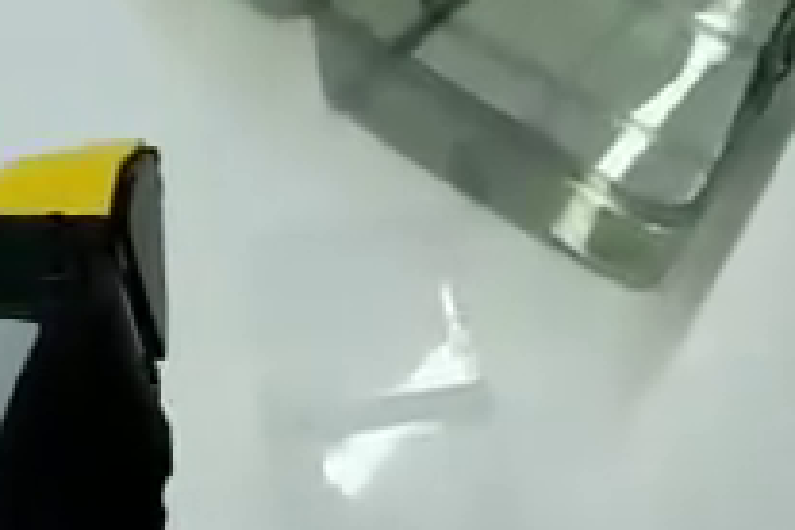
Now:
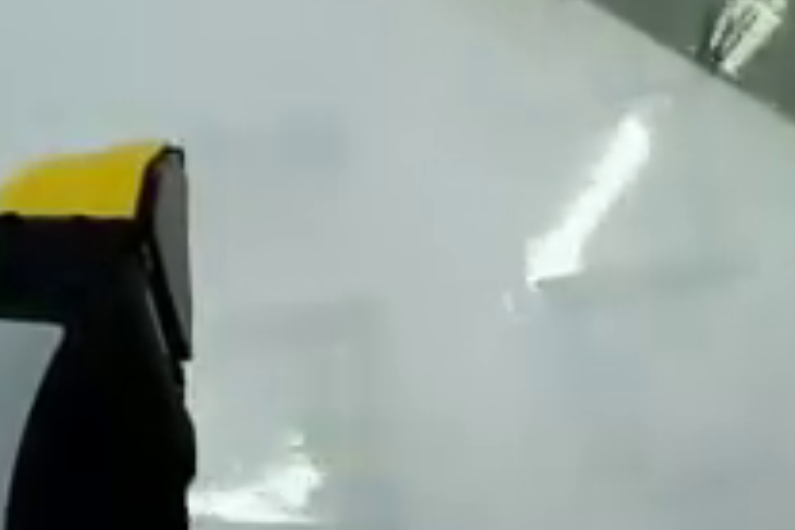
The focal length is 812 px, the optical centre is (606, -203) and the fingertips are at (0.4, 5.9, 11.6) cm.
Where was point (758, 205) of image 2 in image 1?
[520, 339]
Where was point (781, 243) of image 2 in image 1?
[543, 379]
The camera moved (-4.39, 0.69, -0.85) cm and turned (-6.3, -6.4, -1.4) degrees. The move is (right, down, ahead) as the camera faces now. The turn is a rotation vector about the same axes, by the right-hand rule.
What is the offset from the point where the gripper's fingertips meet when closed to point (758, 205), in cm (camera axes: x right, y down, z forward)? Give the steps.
Match in image 1: (520, 339)
Lens distortion: too large to triangulate
Estimated depth ≈ 18.7 cm
Right of the camera ≈ 3.9 cm
Down from the camera ≈ 10.5 cm
Offset = (right, down, depth) − fingertips = (3.9, 10.5, 18.7) − (0.4, 5.9, 11.6) = (3.5, 4.6, 7.1) cm
Is that point where the fingertips would close? no
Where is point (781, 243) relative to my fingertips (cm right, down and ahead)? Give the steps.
Match in image 1: (543, 379)
Lens distortion: too large to triangulate
Estimated depth ≈ 17.8 cm
Right of the camera ≈ 4.4 cm
Down from the camera ≈ 11.2 cm
Offset = (right, down, depth) − fingertips = (4.4, 11.2, 17.8) − (0.4, 5.9, 11.6) = (4.0, 5.3, 6.2) cm
Is that point where the fingertips would close? no
